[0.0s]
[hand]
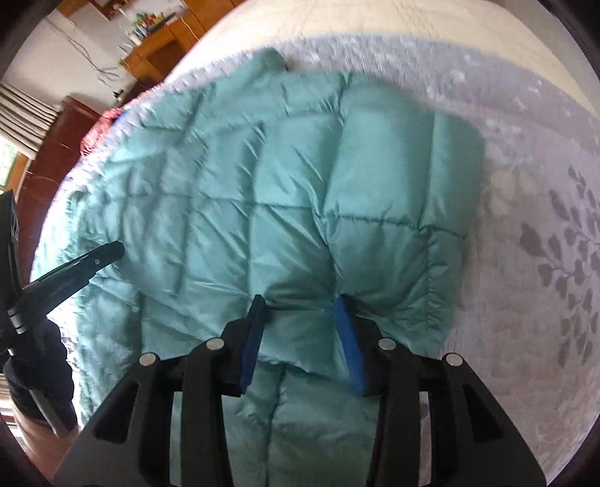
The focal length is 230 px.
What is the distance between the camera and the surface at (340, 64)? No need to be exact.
I'd estimate 200 millimeters.

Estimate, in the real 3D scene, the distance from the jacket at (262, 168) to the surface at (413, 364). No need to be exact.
Around 136 millimeters.

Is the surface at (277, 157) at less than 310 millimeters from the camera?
Yes

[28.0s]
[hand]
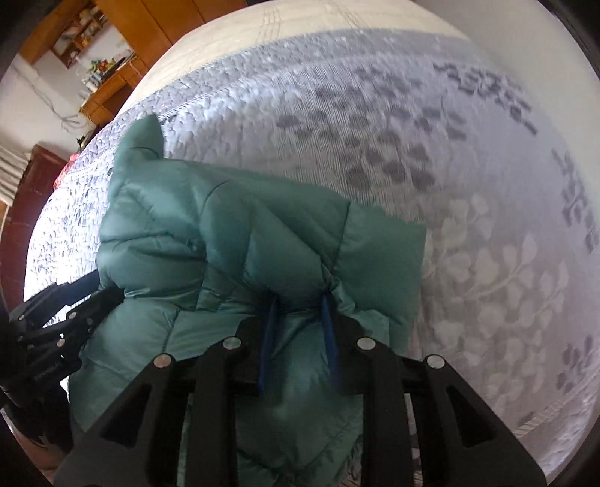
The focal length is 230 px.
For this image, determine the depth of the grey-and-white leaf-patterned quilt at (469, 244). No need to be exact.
144 millimeters from the camera.

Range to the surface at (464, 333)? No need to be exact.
Maybe 126 millimeters.

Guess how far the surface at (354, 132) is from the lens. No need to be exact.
Approximately 196 millimeters.

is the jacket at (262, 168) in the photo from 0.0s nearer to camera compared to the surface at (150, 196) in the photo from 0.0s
Yes

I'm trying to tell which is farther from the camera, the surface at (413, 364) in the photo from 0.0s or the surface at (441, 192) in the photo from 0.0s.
The surface at (441, 192) in the photo from 0.0s.

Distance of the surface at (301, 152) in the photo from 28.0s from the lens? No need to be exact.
I'd say 201 millimeters.

